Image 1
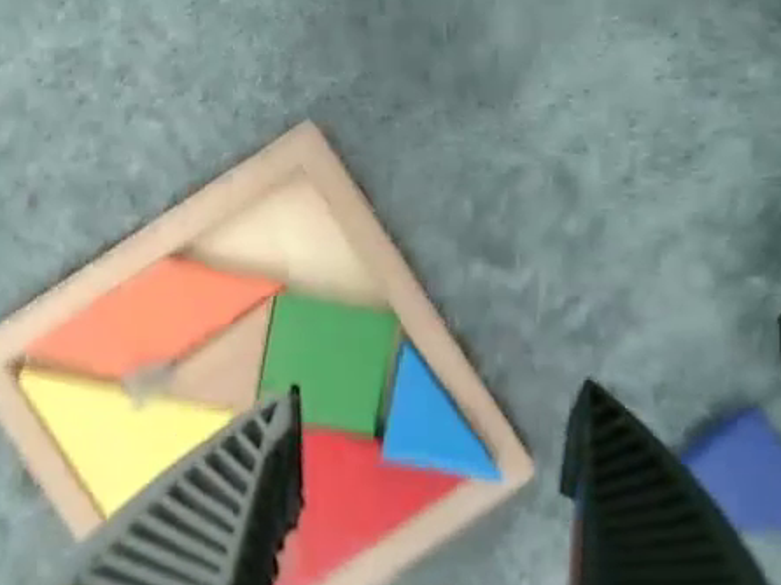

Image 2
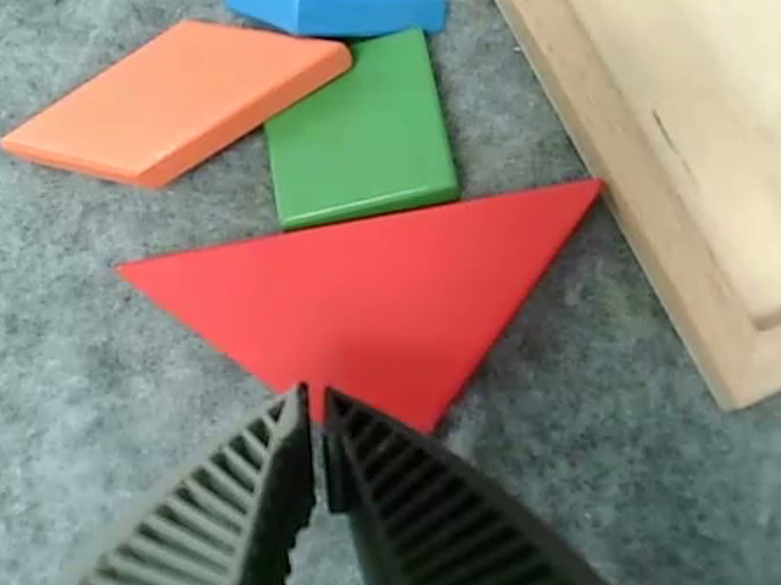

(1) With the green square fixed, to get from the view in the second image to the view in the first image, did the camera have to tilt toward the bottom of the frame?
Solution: no
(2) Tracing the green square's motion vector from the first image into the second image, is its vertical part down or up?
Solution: up
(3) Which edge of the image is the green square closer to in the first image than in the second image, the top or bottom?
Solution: bottom
